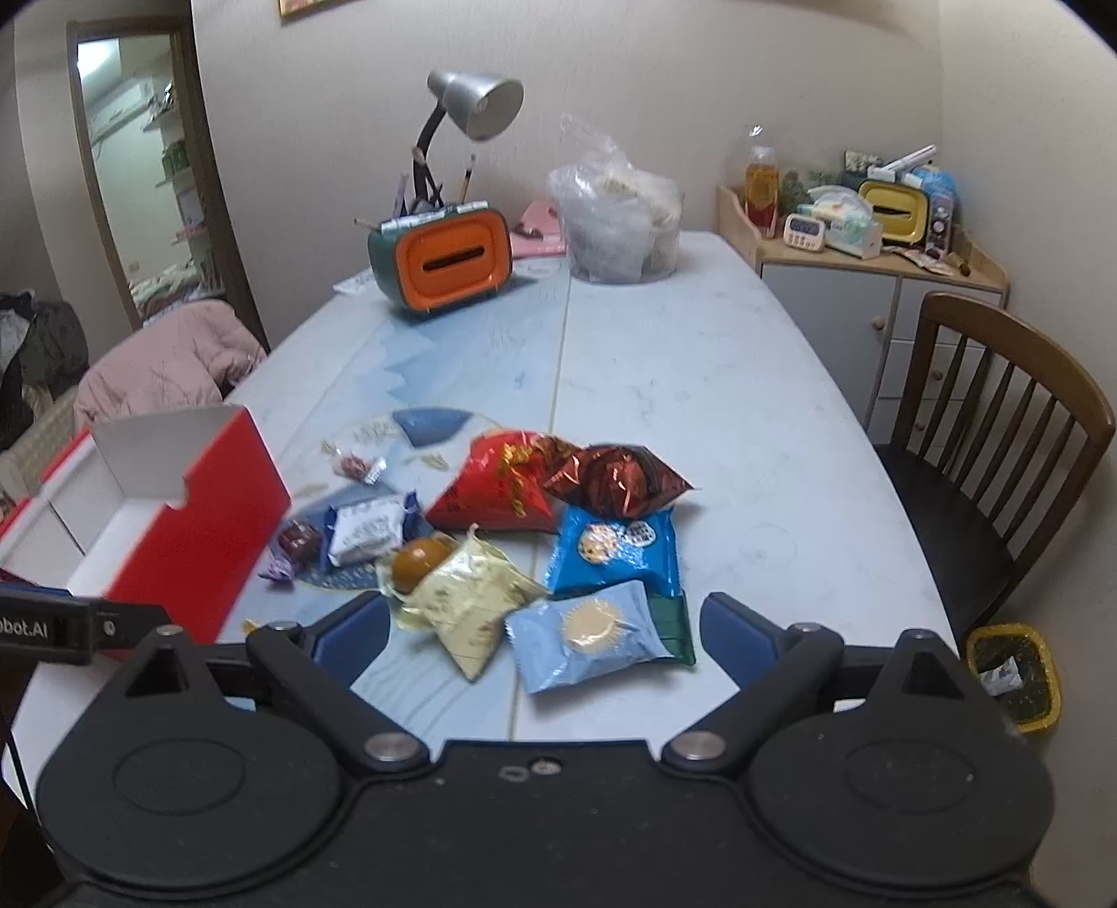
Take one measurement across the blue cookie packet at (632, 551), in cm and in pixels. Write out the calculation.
True size ≈ 8.2 cm
Edges: (553, 550), (676, 552)
Size in the image = √((676 - 553)² + (552 - 550)²) = 123 px
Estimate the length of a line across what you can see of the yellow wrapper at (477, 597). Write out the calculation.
True size ≈ 6.3 cm
Edges: (440, 639), (509, 561)
Size in the image = √((509 - 440)² + (639 - 561)²) = 104 px
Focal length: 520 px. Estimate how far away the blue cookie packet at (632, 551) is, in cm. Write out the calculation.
Depth = focal length · true size / size in the image = 520 · 8.2 / 123 = 34.7 cm
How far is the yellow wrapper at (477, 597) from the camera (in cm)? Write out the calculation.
Depth = focal length · true size / size in the image = 520 · 6.3 / 104 = 31.5 cm
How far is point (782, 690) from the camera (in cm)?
6.8
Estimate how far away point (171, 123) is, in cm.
183.8
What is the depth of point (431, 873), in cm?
3.8
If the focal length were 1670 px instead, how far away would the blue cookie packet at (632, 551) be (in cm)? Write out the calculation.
Depth = focal length · true size / size in the image = 1670 · 8.2 / 123 = 111.3 cm
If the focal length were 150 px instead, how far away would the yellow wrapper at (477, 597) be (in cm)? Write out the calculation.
Depth = focal length · true size / size in the image = 150 · 6.3 / 104 = 9.1 cm
